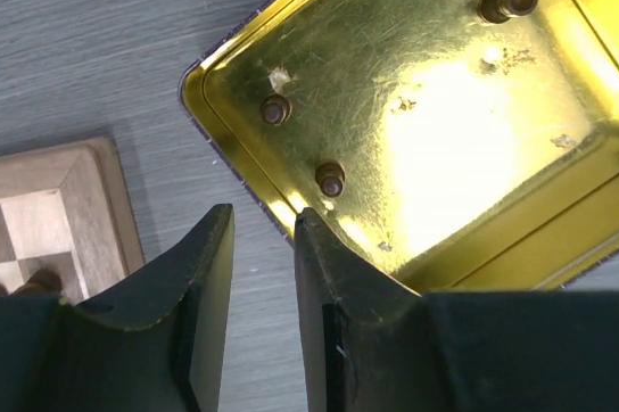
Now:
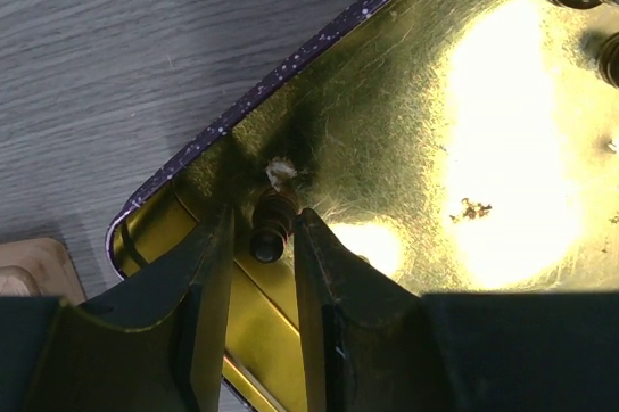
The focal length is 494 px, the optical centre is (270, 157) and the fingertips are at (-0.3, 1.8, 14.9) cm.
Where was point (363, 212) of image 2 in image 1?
[333, 107]
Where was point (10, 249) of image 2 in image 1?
[70, 150]
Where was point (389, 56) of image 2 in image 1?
[350, 0]
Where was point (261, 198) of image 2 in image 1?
[265, 97]
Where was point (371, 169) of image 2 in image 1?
[338, 77]
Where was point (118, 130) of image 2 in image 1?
[165, 54]
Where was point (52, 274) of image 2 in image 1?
[102, 169]
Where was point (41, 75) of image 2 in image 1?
[113, 14]
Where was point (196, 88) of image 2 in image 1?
[222, 24]
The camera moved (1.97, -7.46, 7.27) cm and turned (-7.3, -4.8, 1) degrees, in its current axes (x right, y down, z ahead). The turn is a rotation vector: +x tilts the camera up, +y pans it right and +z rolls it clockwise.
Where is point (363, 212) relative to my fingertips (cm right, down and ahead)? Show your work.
Match in image 1: (333, 107)
Lens distortion: small
Without the rotation = (333, 107) rotated by (7.3, 4.8, -1) degrees = (376, 39)
Parallax in y = 39 - 212 = -173 px
Pixels from centre = 39 - 157 = -118 px
Depth = (focal length × move down - pixels from centre × move ahead) / parallax = (494 × (-7.46) - (-118) × 7.27) / (-173) = (-3685.24 - (-857.86)) / (-173) = -2827.38 / (-173) = 16.3 cm
Right of the camera = (x - centre x) × depth / focal length = (363 - 270) × 16.3 / 494 = 3.1 cm
Down from the camera = (y - centre y) × depth / focal length = (212 - 157) × 16.3 / 494 = 1.8 cm
Offset = (right, down, depth) - fingertips = (3.1, 1.8, 16.3) - (-0.3, 1.8, 14.9) = (3.4, 0.0, 1.4) cm
Is that point where the fingertips would close? maybe
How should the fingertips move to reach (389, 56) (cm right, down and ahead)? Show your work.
Match in image 1: (350, 0)
Lens distortion: small
Without the rotation = (350, 0) rotated by (7.3, 4.8, -1) degrees = (395, -78)
Parallax in y = -78 - 56 = -134 px
Pixels from centre = -78 - 157 = -235 px
Depth = (focal length × move down - pixels from centre × move ahead) / parallax = (494 × (-7.46) - (-235) × 7.27) / (-134) = (-3685.24 - (-1708.45)) / (-134) = -1976.79 / (-134) = 14.8 cm
Right of the camera = (x - centre x) × depth / focal length = (389 - 270) × 14.8 / 494 = 3.6 cm
Down from the camera = (y - centre y) × depth / focal length = (56 - 157) × 14.8 / 494 = -3.0 cm
Offset = (right, down, depth) - fingertips = (3.6, -3.0, 14.8) - (-0.3, 1.8, 14.9) = (3.9, -4.8, -0.1) cm
Is that point where the fingertips would close? no
